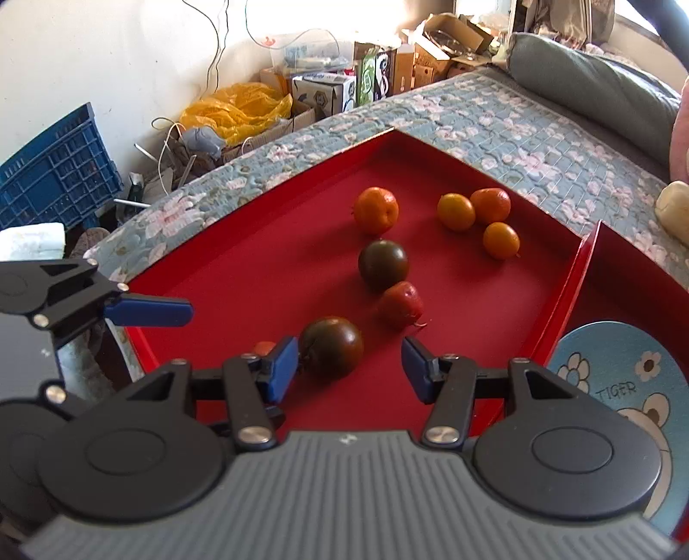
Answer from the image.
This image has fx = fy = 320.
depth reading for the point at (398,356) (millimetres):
208
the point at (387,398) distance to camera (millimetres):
189
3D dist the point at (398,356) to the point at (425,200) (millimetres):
162
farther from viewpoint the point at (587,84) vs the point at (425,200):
point at (587,84)
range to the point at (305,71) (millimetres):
1033
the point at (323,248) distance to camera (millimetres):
265
